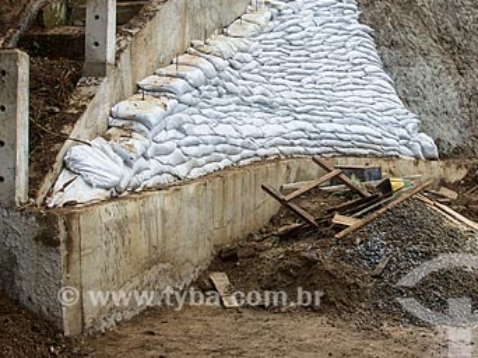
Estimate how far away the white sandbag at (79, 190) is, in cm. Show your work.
Edges: (49, 195), (110, 195)
Real span ≈ 36.1 cm
Span in the image = 110 - 49 = 61 px
Focal length ≈ 720 px
Distance = focal length × real span / span in the image = 720 × 36.1 / 61 = 426.1 cm
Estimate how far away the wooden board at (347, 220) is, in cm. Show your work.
Edges: (332, 218), (356, 223)
Real span ≈ 19.7 cm
Span in the image = √((356 - 332)² + (223 - 218)²) = 25 px
Distance = focal length × real span / span in the image = 720 × 19.7 / 25 = 567.4 cm
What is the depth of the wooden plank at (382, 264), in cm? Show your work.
Edges: (387, 255), (375, 276)
Real span ≈ 18.0 cm
Span in the image = √((387 - 375)² + (276 - 255)²) = 24 px
Distance = focal length × real span / span in the image = 720 × 18.0 / 24 = 540.0 cm
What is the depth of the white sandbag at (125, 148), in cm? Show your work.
Edges: (112, 127), (142, 157)
Real span ≈ 28.6 cm
Span in the image = √((142 - 112)² + (157 - 127)²) = 42 px
Distance = focal length × real span / span in the image = 720 × 28.6 / 42 = 490.3 cm
